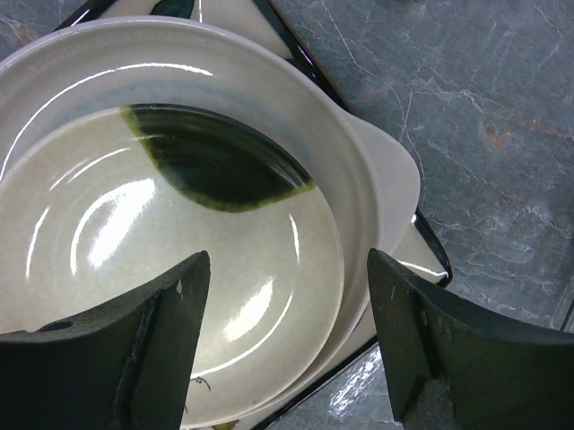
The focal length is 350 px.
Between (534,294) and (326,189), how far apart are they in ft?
0.568

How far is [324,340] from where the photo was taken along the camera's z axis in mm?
168

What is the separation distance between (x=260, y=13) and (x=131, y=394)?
5.89 inches

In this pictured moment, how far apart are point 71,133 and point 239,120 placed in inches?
2.50

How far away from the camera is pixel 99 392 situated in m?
0.065

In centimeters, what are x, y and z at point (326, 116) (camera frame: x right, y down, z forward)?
(1.4, -4.0, 14.1)

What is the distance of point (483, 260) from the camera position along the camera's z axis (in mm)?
215

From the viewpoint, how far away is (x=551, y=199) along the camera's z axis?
212 mm

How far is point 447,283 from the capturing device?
7.59 inches

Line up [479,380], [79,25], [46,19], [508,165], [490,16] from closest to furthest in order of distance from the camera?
1. [479,380]
2. [79,25]
3. [46,19]
4. [490,16]
5. [508,165]

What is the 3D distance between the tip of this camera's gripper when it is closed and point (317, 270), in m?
0.019

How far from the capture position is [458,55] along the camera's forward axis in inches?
7.25

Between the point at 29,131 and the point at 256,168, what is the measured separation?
90 millimetres

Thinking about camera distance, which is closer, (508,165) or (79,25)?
(79,25)

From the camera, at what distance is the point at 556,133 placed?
202 millimetres

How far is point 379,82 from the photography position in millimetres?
182

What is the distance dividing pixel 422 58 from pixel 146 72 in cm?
13.6

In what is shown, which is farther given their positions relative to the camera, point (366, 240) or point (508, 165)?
point (508, 165)

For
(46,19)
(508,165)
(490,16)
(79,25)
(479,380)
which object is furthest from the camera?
(508,165)

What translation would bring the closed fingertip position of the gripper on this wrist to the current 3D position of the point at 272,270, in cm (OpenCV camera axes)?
(-0.8, 0.7, 1.6)

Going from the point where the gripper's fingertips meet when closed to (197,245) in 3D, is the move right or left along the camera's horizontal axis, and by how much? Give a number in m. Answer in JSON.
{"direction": "left", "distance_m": 0.041}

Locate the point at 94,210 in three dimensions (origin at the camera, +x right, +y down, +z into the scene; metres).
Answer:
(-0.084, -0.003, 0.148)

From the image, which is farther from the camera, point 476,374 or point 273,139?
point 273,139

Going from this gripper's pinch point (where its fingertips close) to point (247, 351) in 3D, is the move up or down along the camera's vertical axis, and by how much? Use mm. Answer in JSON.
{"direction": "down", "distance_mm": 49}

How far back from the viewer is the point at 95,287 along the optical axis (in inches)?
6.22

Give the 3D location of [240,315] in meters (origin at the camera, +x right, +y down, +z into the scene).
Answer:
(-0.025, 0.048, 0.171)

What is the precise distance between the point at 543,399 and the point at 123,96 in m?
0.160
